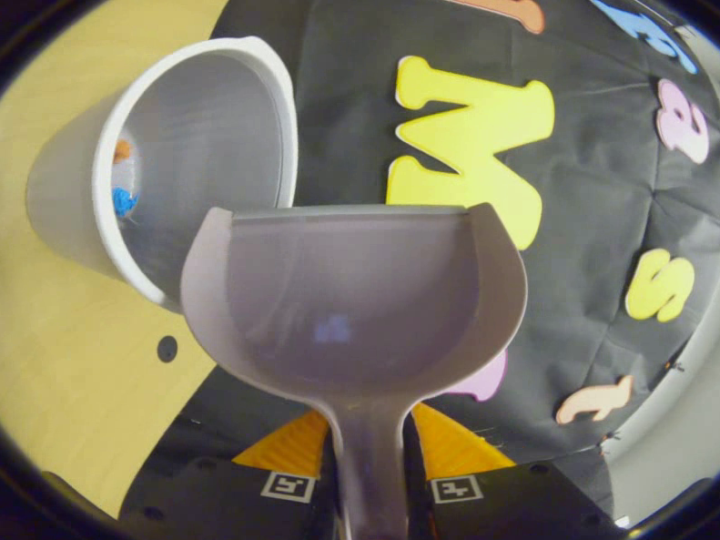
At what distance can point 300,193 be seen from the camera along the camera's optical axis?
463mm

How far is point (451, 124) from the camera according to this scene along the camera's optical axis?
0.376 metres

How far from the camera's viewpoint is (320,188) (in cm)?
45.1

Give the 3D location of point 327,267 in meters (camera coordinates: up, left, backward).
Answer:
(0.002, 0.020, -0.183)

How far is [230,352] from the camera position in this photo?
0.448ft

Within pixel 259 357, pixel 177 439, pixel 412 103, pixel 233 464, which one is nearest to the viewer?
pixel 233 464

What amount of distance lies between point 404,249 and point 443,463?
142 millimetres

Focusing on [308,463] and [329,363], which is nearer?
[308,463]

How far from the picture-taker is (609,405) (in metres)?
0.469

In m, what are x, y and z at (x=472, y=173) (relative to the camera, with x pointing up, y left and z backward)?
(0.162, -0.161, -0.395)

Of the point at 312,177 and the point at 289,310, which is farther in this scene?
the point at 312,177

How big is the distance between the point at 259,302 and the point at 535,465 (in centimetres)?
16.7

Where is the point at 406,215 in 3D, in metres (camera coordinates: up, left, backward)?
(0.042, -0.031, -0.196)

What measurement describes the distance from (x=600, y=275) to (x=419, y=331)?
437mm

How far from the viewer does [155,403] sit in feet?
1.178

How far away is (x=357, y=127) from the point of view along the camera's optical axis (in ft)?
1.339

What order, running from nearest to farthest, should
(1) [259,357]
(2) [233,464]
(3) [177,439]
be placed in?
1. (2) [233,464]
2. (1) [259,357]
3. (3) [177,439]

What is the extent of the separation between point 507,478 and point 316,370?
118 millimetres

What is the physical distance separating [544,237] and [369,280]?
36.8cm

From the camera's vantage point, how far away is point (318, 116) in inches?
16.28

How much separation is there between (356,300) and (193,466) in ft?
0.438

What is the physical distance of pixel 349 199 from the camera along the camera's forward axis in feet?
1.462
